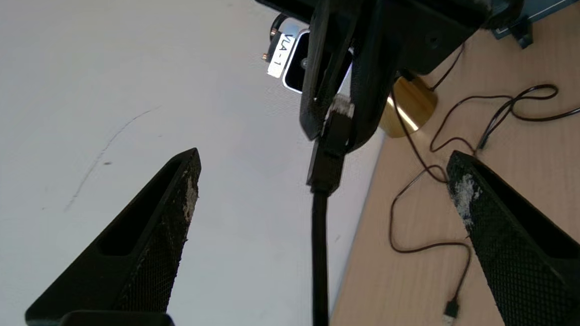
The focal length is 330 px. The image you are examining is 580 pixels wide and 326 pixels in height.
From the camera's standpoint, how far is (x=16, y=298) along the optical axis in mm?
308

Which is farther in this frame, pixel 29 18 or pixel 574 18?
pixel 574 18

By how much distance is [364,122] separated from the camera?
0.14m

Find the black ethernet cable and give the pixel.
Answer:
[320, 239]

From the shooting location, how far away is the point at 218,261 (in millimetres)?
421

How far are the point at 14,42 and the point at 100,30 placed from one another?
90 millimetres

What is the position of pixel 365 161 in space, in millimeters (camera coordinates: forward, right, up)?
(630, 145, 2)

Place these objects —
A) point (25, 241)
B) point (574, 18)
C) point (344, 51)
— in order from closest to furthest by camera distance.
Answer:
point (344, 51)
point (25, 241)
point (574, 18)

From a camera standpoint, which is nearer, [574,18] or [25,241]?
[25,241]

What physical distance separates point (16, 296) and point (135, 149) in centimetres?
18.5

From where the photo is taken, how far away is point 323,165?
0.13 m

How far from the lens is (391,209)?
0.53m

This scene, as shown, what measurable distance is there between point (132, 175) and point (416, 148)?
0.45 m

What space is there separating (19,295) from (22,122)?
0.17 metres

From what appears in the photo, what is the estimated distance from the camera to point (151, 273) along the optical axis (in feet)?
0.29

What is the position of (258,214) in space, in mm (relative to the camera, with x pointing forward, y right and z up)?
(472, -45, -76)

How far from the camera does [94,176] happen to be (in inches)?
14.61

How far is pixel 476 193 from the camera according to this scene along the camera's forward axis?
4.30 inches
